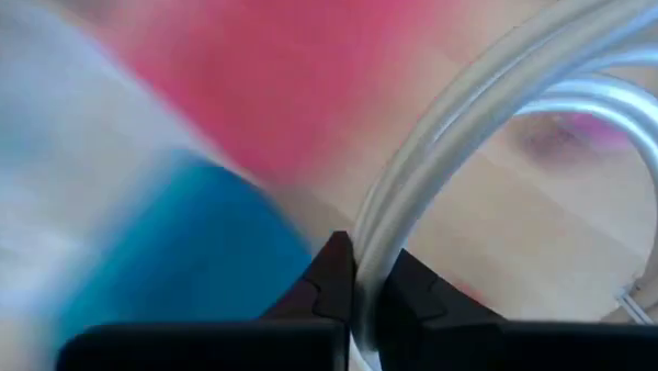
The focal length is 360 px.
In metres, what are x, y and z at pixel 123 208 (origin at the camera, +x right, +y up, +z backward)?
(-0.199, -0.022, -0.342)

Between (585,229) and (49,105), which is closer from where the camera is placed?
(585,229)

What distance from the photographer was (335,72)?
300 mm

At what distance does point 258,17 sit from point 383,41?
118mm

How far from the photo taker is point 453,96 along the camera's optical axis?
0.08 meters

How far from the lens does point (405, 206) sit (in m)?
0.08

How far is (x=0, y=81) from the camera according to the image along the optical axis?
36.2 centimetres

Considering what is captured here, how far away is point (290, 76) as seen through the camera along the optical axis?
1.028ft

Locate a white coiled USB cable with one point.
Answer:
[494, 112]

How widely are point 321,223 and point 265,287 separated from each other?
7.0 cm

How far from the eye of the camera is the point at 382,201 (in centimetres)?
8.5

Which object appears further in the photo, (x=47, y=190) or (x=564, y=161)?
(x=47, y=190)

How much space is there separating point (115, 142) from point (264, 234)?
185mm

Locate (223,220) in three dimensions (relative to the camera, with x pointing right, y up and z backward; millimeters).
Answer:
(-92, -30, -310)

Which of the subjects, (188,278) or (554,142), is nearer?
(554,142)

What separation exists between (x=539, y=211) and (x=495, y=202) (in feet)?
0.09

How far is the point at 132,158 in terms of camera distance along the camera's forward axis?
0.35 meters

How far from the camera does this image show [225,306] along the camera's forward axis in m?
0.30
